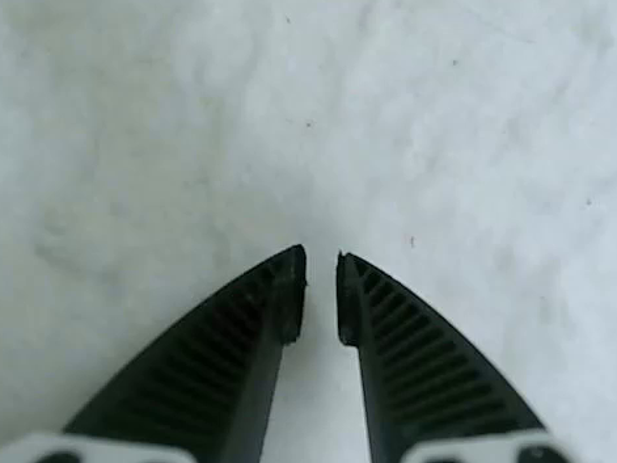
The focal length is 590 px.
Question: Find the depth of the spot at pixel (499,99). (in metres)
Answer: It's 0.161 m away.

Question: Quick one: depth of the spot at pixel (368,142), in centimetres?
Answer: I'd estimate 16.0 cm.

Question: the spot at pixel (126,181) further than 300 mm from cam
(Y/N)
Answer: N.

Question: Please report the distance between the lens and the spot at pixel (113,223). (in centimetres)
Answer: 15.4 cm.

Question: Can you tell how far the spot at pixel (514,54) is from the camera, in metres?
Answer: That's 0.161 m.

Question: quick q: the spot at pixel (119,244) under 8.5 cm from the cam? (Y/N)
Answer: N.

